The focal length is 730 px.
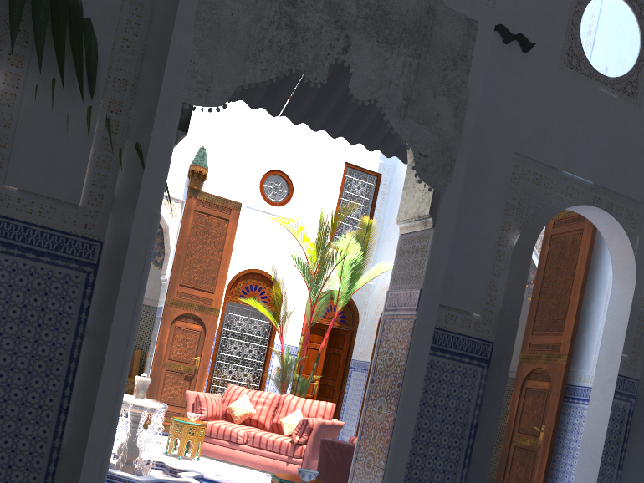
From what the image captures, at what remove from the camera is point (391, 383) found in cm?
298

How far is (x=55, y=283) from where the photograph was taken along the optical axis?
8.72 feet

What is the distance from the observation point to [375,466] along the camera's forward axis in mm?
2901

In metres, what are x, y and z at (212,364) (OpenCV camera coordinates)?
(-1.15, 1.28, 7.56)

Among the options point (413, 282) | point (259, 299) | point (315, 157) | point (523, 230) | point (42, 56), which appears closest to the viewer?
point (42, 56)

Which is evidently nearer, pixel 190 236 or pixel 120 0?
pixel 120 0

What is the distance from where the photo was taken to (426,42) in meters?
3.06

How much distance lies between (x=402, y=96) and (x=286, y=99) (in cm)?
95

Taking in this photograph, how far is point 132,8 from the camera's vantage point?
288 centimetres

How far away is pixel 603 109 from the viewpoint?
3803mm

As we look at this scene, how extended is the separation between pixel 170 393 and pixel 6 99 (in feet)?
16.6

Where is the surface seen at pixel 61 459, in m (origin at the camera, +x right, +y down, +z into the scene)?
(-0.96, 0.80, 2.60)

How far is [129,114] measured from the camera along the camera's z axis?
9.30 ft

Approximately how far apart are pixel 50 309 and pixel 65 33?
962 mm

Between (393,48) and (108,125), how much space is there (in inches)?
44.0

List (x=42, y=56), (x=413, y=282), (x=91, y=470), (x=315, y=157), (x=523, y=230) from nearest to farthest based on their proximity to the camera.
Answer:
(x=91, y=470) < (x=42, y=56) < (x=413, y=282) < (x=523, y=230) < (x=315, y=157)

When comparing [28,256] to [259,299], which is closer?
[28,256]

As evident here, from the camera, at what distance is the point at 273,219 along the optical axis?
7.32m

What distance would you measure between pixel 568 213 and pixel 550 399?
55.9 inches

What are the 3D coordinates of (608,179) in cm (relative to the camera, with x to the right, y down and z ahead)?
(143, -30, 379)

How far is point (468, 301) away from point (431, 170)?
70 centimetres

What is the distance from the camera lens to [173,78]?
8.61 feet

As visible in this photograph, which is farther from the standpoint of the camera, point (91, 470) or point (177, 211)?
point (177, 211)
